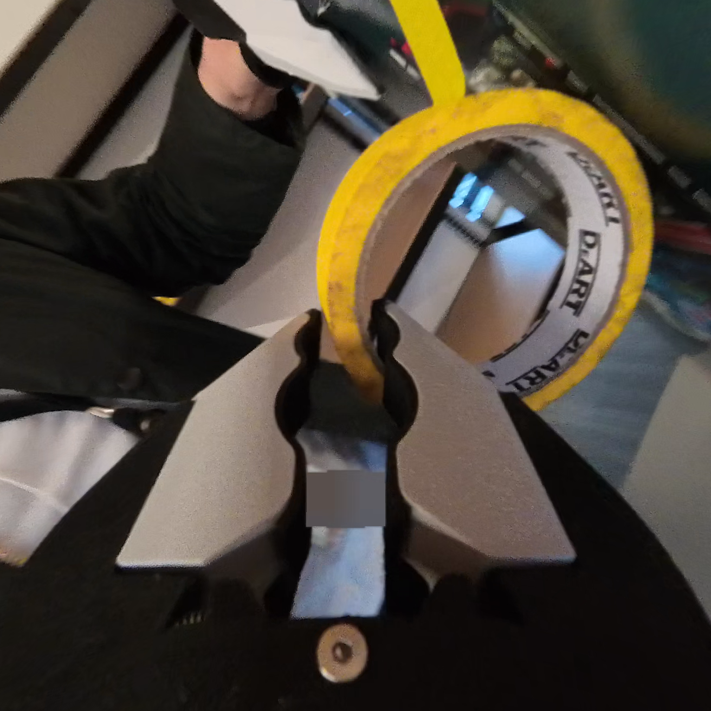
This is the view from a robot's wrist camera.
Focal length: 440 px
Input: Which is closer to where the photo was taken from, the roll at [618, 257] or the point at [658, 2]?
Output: point at [658, 2]
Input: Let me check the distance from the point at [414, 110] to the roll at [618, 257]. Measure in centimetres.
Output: 10.4
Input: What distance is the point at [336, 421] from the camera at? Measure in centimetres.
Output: 39.9
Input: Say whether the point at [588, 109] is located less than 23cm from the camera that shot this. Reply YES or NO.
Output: YES
